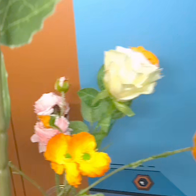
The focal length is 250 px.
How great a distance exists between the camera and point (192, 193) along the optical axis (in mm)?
685

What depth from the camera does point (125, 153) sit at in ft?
2.20

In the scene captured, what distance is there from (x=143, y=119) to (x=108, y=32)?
203 millimetres

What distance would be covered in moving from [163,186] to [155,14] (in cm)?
38.1

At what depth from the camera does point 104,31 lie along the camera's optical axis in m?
0.58

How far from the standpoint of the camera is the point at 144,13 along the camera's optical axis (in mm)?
570

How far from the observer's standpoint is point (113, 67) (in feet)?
1.08

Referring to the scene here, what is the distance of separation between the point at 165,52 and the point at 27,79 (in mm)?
311

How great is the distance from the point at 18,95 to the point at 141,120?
310mm

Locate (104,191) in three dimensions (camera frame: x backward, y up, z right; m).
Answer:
(-0.712, -0.240, 0.011)

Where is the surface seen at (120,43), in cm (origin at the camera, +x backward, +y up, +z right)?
(-59.1, 10.8, 3.7)

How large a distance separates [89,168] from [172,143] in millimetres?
388

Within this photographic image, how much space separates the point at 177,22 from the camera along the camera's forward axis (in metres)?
0.57

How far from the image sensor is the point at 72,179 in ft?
1.03

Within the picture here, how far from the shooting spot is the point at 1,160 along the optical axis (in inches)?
2.84

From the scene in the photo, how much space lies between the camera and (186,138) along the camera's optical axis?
64.5 cm

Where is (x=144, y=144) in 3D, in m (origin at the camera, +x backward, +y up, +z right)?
(-0.658, -0.106, 0.099)
